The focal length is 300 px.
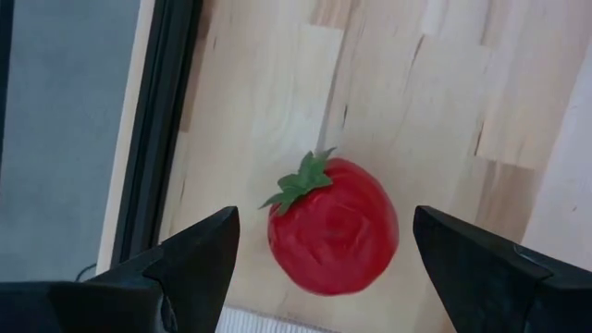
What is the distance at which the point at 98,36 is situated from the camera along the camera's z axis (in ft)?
3.848

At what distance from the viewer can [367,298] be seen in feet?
0.633

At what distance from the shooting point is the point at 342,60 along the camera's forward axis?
7.30 inches

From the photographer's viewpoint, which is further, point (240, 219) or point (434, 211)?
point (240, 219)

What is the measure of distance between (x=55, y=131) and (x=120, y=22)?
21.06 inches

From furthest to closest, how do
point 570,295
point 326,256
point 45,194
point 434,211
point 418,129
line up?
point 45,194
point 418,129
point 326,256
point 434,211
point 570,295

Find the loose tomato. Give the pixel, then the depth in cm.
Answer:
(333, 227), 13.0 cm

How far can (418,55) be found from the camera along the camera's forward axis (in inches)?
7.00

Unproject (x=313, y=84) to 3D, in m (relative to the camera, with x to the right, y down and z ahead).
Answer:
(0.009, -0.054, 0.189)

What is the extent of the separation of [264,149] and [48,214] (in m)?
1.531

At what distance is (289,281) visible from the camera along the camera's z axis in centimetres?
20.1

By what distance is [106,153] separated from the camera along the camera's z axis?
120.7 centimetres

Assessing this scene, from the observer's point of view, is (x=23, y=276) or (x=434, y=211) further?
(x=23, y=276)

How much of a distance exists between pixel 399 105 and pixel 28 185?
1.668m

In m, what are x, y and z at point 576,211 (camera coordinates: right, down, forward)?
(0.158, 0.024, 0.169)

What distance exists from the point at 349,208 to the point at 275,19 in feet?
0.435

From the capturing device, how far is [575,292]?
0.051m

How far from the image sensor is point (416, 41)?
0.582ft
